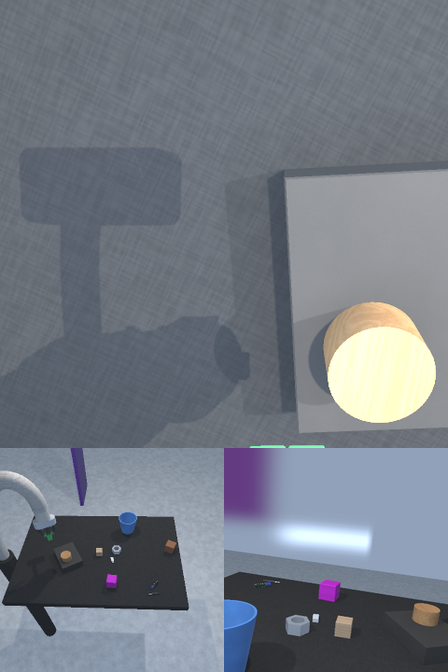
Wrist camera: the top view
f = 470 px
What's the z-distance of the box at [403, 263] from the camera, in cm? The box at [403, 263] sits about 20.8 cm away.
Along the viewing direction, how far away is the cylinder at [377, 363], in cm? Depth: 19.4 cm.
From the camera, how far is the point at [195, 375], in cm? About 27.0 cm from the camera.
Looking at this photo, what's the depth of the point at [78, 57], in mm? It's roughly 235 mm from the lens.
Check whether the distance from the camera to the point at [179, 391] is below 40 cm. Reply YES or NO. YES
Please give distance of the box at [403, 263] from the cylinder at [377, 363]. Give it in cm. Straight line: 4.7 cm.
